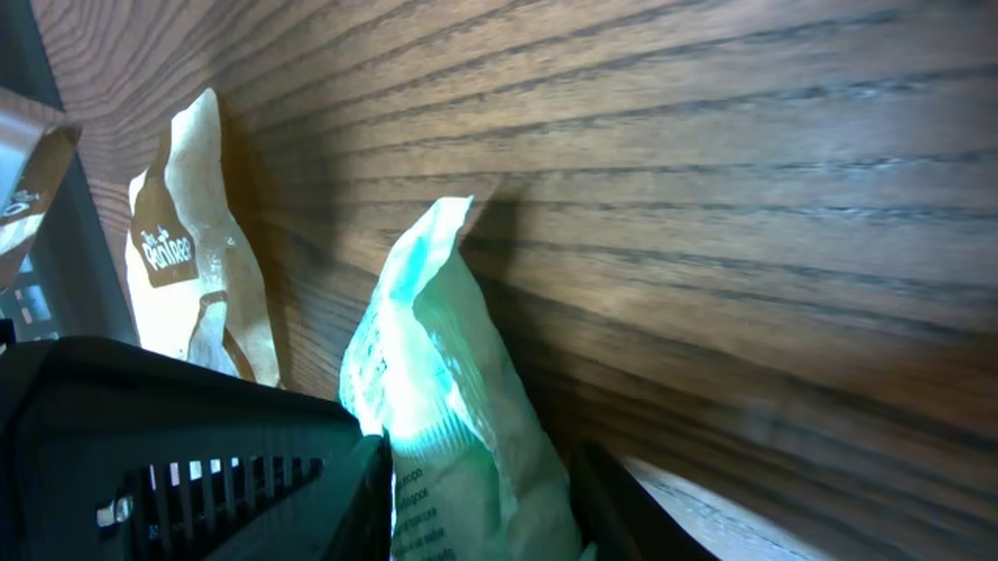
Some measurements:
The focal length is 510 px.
How much reach is still needed along the approach axis to get level with the label at column 161, row 236? A rough figure will do. Don't use digits.
Five inches
What's the lateral misalignment of the label at column 161, row 236 relative to the jaws? A rough figure will do. Don't use digits.
Left: six inches
To grab the packet at column 431, row 388, do I steer left or right?
Left
